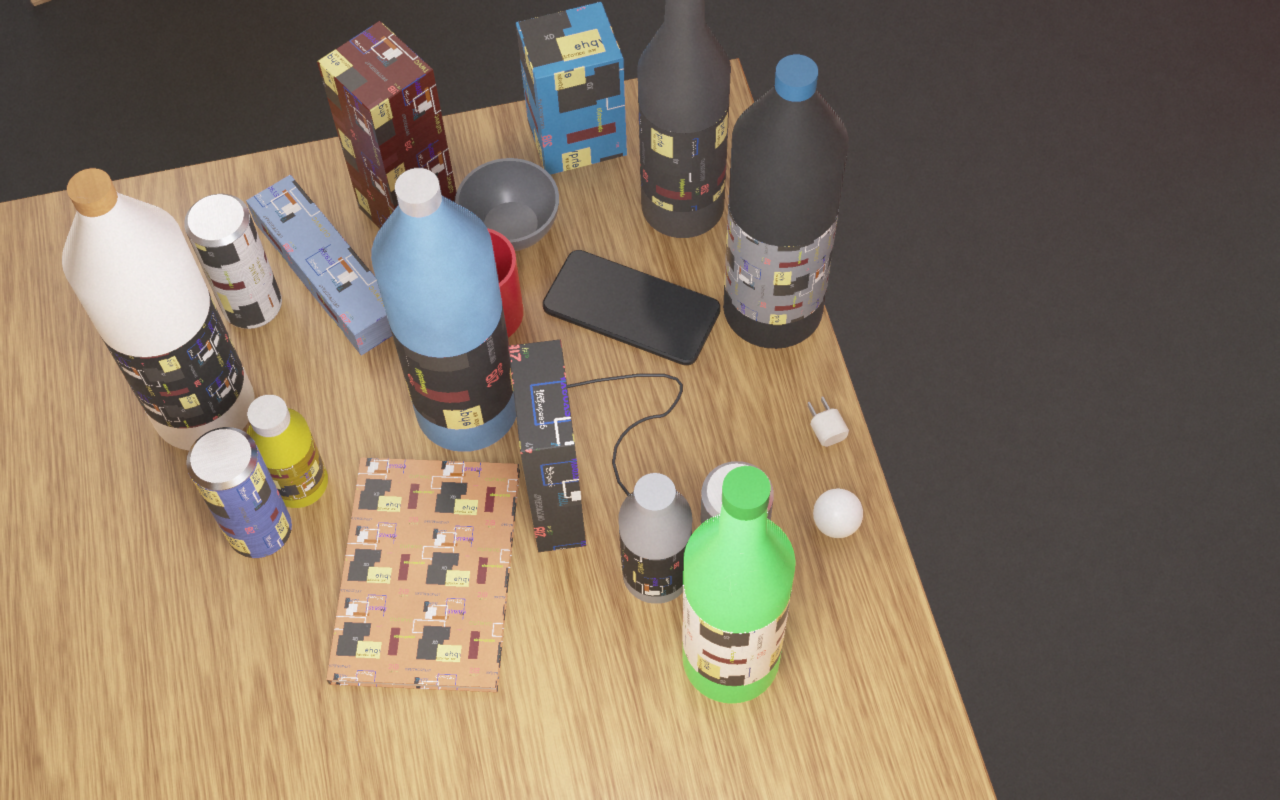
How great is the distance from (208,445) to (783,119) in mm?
490

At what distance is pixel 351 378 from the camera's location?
4.589ft

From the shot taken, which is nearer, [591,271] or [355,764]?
[355,764]

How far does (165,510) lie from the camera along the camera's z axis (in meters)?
1.340

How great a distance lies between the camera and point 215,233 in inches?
51.64

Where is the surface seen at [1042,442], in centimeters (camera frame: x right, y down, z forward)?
(58.1, 6.1, 234.7)

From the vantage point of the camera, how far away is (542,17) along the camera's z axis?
55.69 inches

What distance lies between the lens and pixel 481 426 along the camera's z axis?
1.331 meters

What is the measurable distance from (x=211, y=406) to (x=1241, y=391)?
5.334 feet

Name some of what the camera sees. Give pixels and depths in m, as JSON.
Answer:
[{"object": "box", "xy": [547, 444], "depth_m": 1.163}, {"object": "bottle", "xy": [153, 311], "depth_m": 1.186}]

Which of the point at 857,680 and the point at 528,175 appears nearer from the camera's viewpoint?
the point at 857,680

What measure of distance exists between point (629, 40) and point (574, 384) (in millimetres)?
1466

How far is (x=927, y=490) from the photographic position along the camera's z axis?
231.3 centimetres

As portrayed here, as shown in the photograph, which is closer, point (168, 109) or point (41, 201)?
point (41, 201)

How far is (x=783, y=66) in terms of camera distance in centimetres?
115.8

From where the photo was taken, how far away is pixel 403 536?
51.66 inches

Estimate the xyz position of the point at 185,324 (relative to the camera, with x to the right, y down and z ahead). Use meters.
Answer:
(-0.342, -0.057, 1.222)

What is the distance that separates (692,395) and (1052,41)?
5.220 feet
